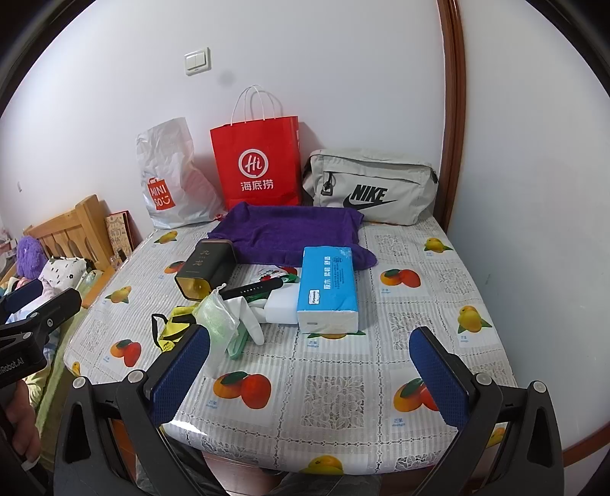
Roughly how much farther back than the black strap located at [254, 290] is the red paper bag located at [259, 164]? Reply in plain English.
That's about 207 mm.
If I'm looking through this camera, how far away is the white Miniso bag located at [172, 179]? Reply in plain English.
The camera is 531 mm from the white Miniso bag located at [172, 179].
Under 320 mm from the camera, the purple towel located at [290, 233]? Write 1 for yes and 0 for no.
0
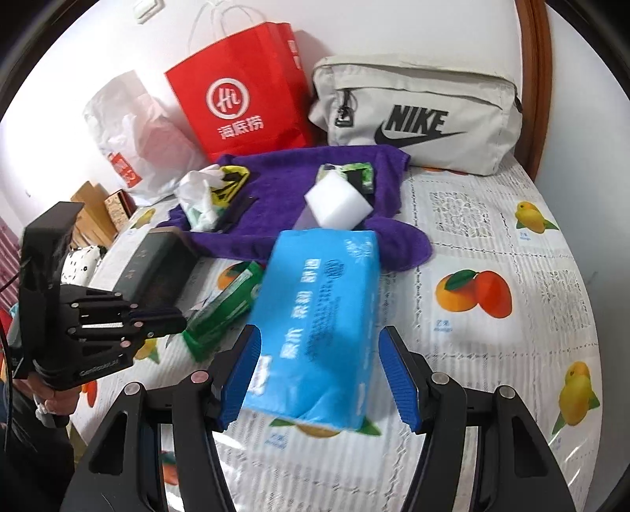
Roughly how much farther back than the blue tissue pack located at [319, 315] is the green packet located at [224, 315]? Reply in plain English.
That's about 66 mm.
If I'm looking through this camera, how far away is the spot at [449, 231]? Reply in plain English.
The camera is 251 mm from the spot at [449, 231].
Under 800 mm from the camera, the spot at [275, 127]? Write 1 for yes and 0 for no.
1
